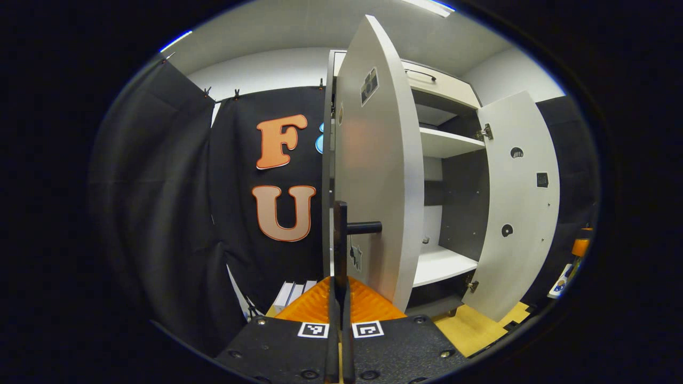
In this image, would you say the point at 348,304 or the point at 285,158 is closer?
the point at 348,304

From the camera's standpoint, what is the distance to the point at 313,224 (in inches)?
11.95

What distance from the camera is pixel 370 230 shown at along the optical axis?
103mm

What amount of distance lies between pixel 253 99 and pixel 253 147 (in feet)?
0.421

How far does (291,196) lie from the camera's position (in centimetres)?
29.7

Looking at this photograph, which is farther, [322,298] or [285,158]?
[285,158]

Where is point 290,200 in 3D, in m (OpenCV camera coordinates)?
(-0.090, 0.011, 0.298)

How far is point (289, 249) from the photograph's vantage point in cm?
30.3

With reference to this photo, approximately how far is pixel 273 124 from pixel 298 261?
306 millimetres

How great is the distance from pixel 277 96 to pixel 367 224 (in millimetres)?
337

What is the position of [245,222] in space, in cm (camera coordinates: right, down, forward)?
(-18.5, 6.1, 29.2)

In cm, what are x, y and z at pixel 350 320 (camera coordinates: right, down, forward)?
(0.5, 7.2, 6.4)

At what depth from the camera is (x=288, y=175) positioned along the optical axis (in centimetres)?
29.4

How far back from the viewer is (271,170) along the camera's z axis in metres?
0.290

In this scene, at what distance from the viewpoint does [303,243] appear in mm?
304

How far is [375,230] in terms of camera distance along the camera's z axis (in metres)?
0.103

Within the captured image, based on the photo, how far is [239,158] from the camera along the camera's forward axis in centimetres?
28.1

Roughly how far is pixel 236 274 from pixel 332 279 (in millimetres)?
320

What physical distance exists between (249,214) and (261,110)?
0.776 ft

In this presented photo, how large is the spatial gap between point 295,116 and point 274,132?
53 mm

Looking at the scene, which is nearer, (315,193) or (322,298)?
(322,298)
